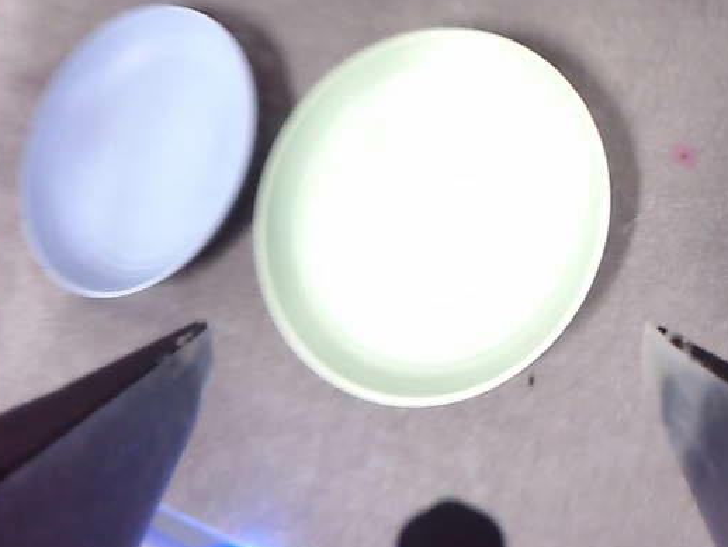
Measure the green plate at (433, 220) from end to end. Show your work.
Actual size: about 20.0 cm
Endpoints: (432, 30), (432, 404)
Apparent size = 404 - 30 = 374 px
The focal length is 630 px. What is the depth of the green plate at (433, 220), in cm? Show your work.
Distance = focal length * actual size / apparent size = 630 * 20.0 / 374 = 33.7 cm
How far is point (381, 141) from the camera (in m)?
0.38
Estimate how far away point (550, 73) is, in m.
0.32
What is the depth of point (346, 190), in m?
0.38
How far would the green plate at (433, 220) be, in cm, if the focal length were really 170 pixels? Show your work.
Distance = focal length * actual size / apparent size = 170 * 20.0 / 374 = 9.1 cm
